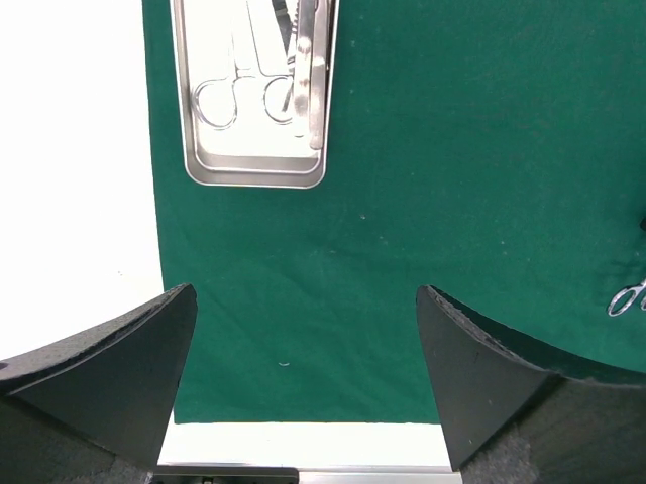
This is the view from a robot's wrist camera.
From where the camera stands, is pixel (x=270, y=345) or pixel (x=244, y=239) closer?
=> I'd say pixel (x=244, y=239).
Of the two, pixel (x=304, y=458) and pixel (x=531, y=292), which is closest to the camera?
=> Pixel (x=531, y=292) is in front.
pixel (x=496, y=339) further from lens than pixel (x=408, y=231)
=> No.
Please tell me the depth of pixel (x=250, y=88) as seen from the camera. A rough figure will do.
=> It's 25 cm away.
